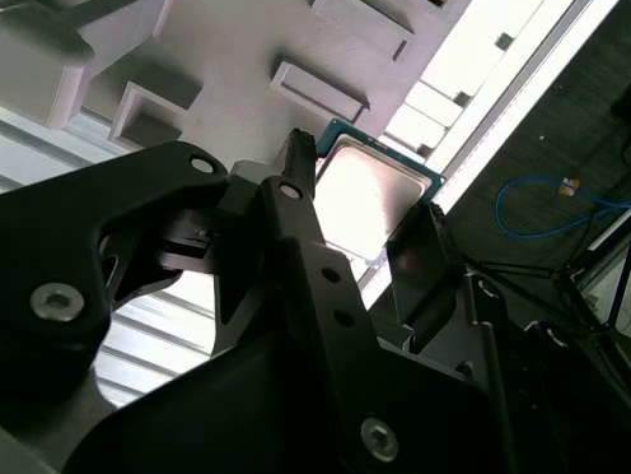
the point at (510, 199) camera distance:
130.5 cm
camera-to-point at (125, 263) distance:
9.7 cm
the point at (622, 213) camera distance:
106.2 cm
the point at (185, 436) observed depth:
6.1 cm
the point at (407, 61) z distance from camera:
28.6 cm
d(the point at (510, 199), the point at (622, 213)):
28.9 cm
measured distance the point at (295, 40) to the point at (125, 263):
21.9 cm
